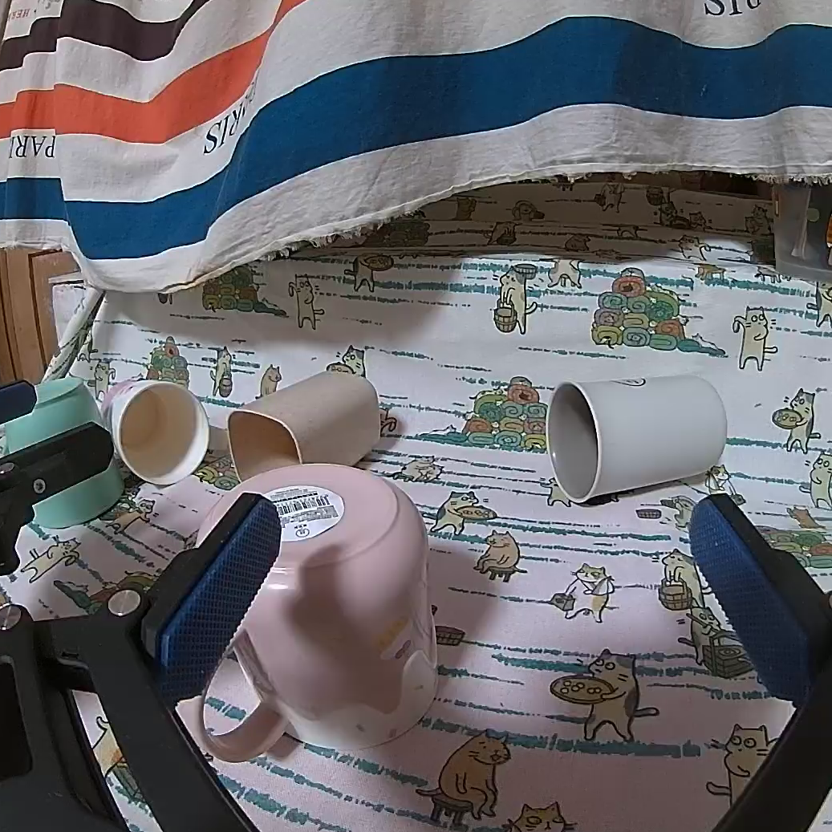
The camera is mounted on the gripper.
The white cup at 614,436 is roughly 72 mm across.
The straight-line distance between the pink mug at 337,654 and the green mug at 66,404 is 277 mm.
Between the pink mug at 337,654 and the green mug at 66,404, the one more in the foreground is the pink mug.
